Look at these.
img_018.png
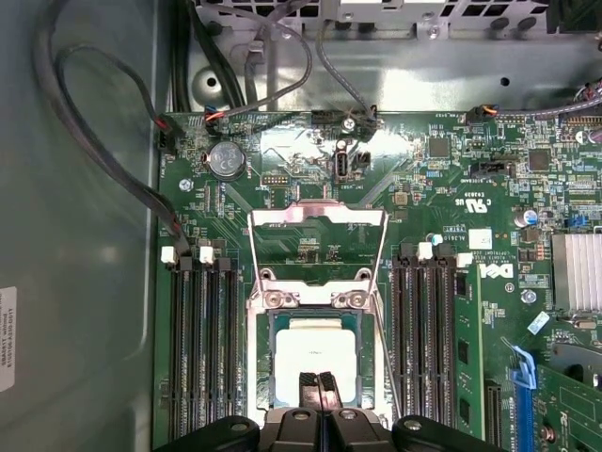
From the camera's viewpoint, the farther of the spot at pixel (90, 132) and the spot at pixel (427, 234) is the spot at pixel (427, 234).
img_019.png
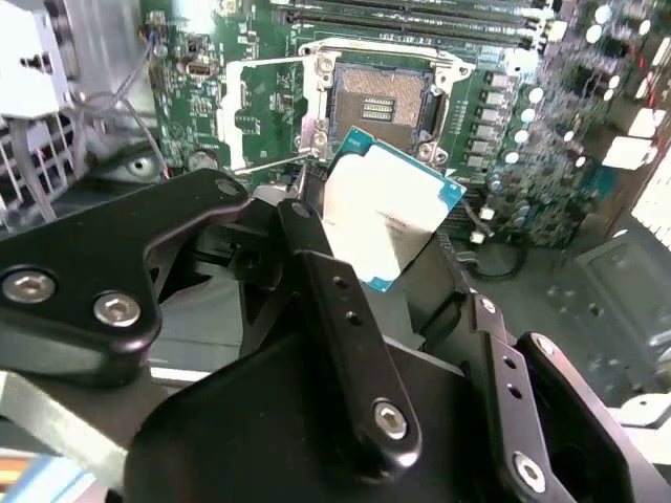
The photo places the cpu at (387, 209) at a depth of 146 millimetres.
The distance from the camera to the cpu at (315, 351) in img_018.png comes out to 199 millimetres.
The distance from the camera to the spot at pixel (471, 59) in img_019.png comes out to 243 millimetres.
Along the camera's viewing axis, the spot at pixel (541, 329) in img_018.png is 207 millimetres out.
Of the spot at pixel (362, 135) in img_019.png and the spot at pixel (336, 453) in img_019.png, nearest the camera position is the spot at pixel (336, 453) in img_019.png.
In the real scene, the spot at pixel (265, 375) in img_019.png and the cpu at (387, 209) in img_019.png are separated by 90 millimetres, point to point.
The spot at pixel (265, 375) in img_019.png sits 69 millimetres from the camera.
